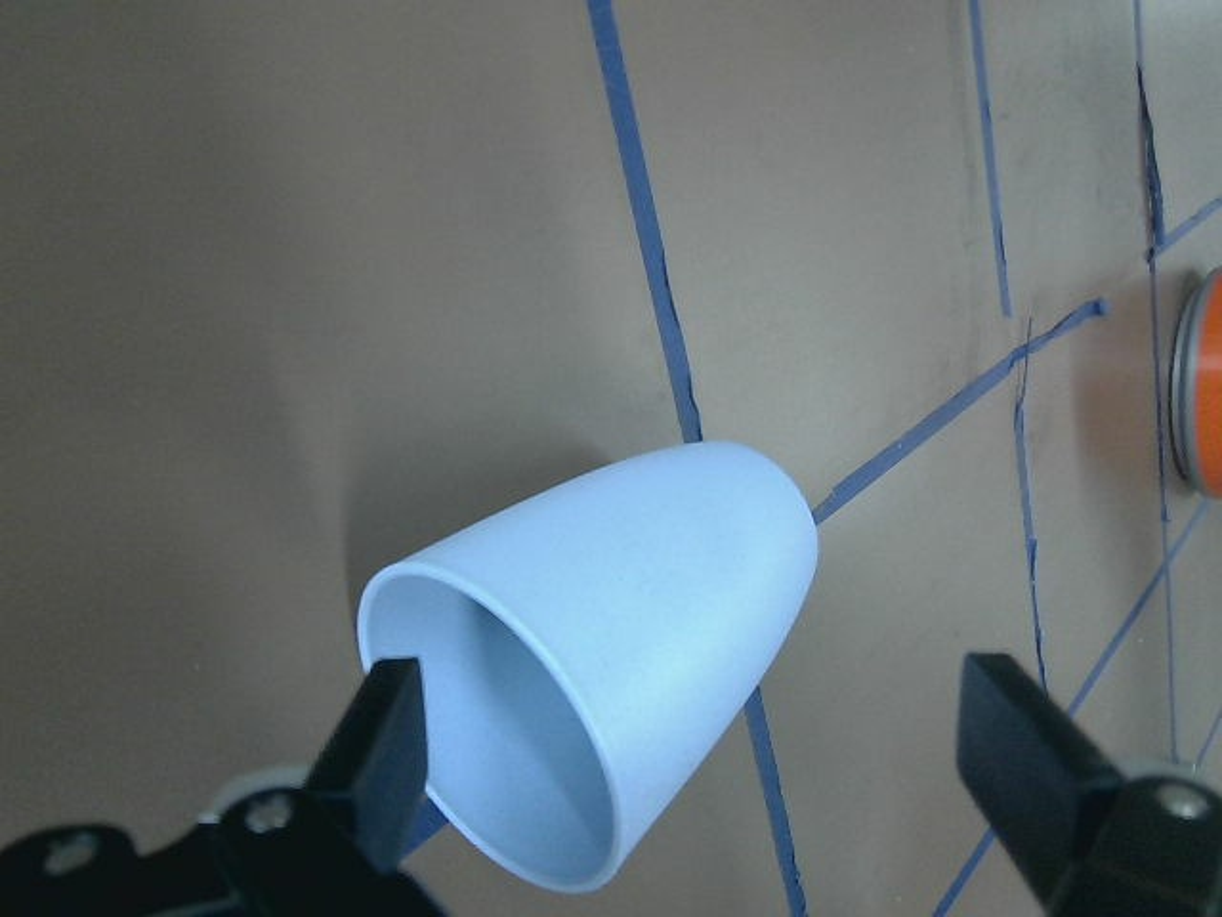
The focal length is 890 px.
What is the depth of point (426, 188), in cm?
21.7
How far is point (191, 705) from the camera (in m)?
0.186
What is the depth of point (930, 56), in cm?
38.2
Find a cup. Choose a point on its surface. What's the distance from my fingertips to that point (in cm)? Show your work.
Where the fingertips would meet: at (691, 672), depth ≈ 15.9 cm
Cup: at (592, 631), depth ≈ 16.9 cm
Ahead = object depth - fingertip depth = 16.9 - 15.9 = 1.0 cm
Right of the fingertips ≈ -1.8 cm
Down from the fingertips ≈ -0.5 cm
Distance = sqrt(ahead^2 + right^2 + down^2) = sqrt(1.0^2 + (-1.8)^2 + (-0.5)^2) = 2.1 cm
